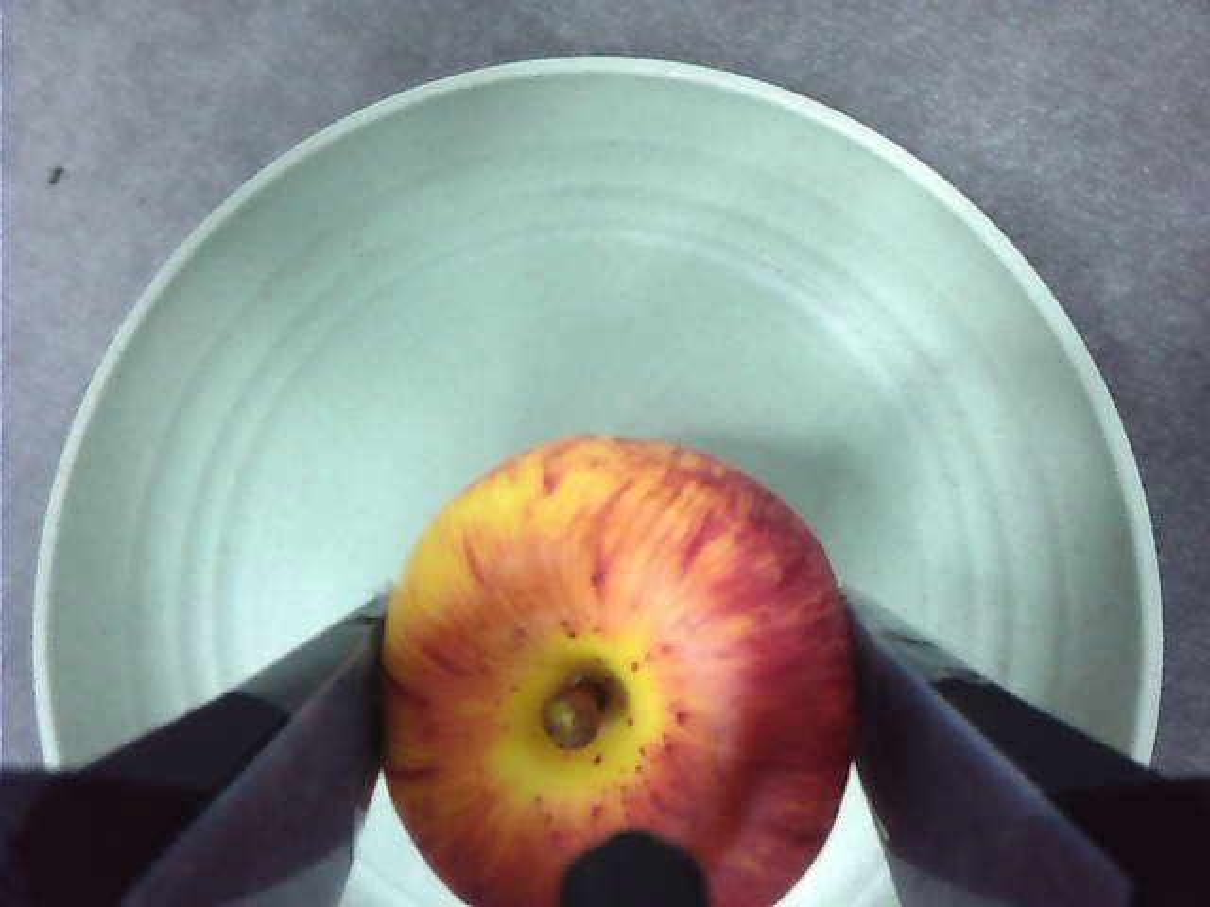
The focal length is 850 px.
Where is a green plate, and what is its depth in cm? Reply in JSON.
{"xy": [570, 248], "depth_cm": 18.3}
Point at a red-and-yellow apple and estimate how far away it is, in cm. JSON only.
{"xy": [615, 645], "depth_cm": 10.5}
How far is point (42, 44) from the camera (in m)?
0.215
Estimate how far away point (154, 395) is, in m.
0.175
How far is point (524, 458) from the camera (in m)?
0.117
